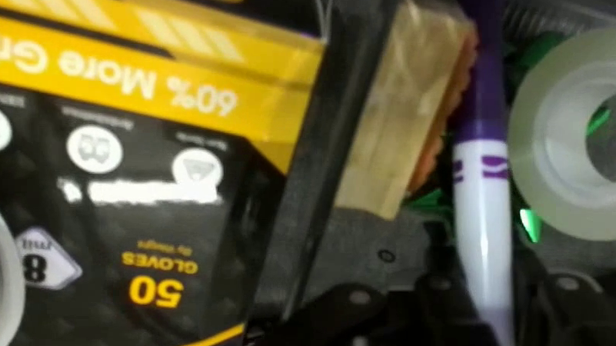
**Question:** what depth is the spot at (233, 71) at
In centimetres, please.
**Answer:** 12.5 centimetres

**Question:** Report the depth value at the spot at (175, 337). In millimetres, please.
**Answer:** 158 millimetres

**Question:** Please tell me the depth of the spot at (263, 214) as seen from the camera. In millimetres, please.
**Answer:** 141 millimetres

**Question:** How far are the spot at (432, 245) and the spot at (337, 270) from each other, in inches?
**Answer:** 2.7 inches

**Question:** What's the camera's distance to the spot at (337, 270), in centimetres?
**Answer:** 21.5 centimetres

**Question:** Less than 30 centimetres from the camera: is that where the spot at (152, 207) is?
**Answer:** Yes

